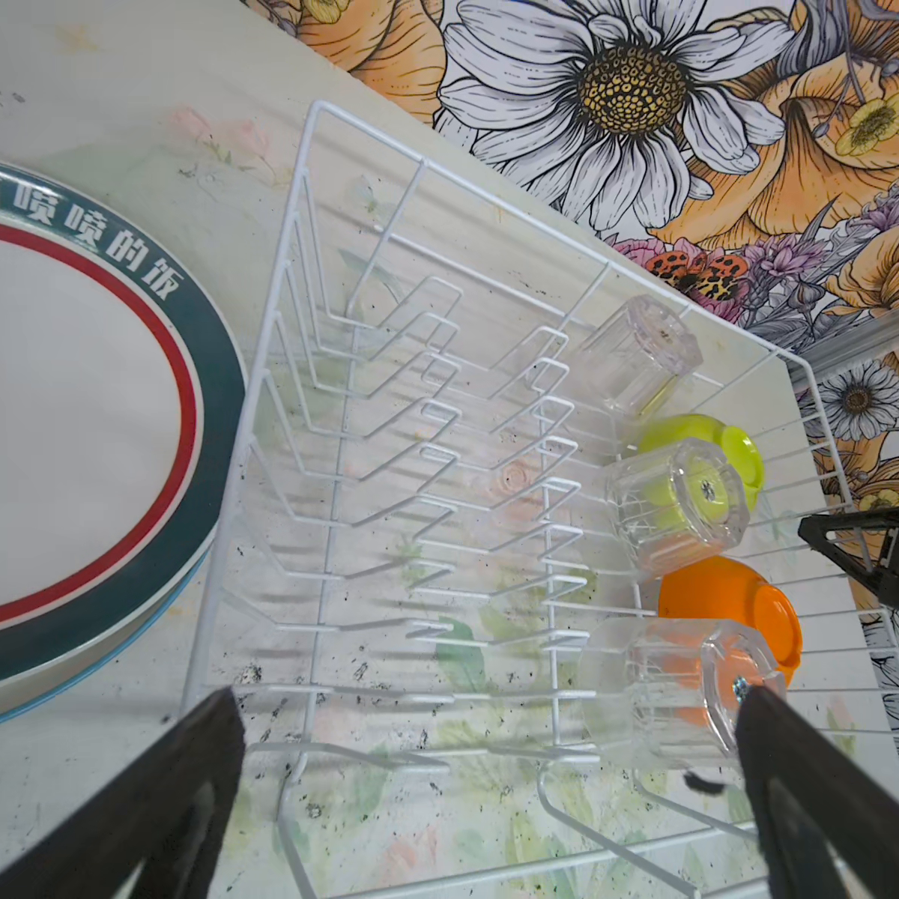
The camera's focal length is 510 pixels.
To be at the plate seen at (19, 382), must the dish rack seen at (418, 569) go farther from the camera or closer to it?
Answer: closer
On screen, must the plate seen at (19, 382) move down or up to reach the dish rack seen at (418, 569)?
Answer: down
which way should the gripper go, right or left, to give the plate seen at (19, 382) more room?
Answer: right
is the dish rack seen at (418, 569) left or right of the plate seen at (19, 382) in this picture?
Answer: right
